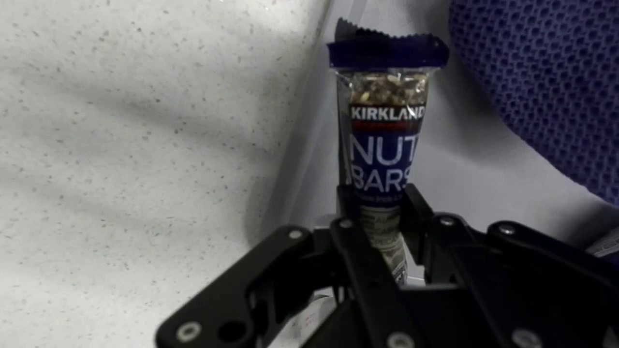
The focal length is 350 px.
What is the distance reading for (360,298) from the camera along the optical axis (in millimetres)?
82

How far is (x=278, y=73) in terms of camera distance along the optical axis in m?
0.21

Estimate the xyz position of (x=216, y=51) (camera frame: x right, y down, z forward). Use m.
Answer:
(-0.055, -0.067, 0.201)

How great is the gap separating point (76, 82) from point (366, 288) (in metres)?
0.20

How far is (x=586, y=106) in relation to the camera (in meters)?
0.17

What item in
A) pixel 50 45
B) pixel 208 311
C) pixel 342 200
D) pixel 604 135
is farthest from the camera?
pixel 50 45

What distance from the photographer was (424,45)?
0.402ft

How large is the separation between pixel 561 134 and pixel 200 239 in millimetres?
233

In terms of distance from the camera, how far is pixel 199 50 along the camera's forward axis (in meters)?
0.20

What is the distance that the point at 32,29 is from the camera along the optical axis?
18.7 cm

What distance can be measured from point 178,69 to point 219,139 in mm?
47

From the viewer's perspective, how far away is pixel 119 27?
0.19 meters

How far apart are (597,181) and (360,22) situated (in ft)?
0.47

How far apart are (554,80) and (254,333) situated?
0.18 m

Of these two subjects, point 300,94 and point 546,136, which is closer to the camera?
point 546,136

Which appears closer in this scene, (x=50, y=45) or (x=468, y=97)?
(x=50, y=45)

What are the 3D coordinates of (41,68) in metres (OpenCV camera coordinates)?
(-0.151, -0.056, 0.196)

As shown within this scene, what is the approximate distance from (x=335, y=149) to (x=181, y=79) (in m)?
0.10

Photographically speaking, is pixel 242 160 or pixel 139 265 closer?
pixel 242 160

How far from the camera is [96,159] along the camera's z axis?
0.733 ft

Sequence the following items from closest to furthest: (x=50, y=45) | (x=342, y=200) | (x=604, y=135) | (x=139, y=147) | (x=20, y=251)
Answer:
(x=342, y=200)
(x=604, y=135)
(x=50, y=45)
(x=139, y=147)
(x=20, y=251)

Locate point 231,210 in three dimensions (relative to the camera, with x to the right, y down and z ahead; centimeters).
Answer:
(-5.7, 2.9, 25.1)

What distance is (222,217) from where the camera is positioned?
0.25 m
